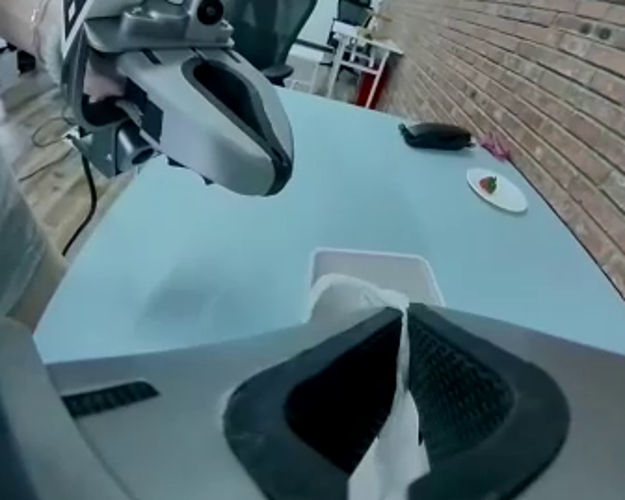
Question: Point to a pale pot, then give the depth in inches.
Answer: Pale pot not found

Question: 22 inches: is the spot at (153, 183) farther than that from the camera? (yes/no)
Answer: No

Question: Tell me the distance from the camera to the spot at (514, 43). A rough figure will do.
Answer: 23 inches

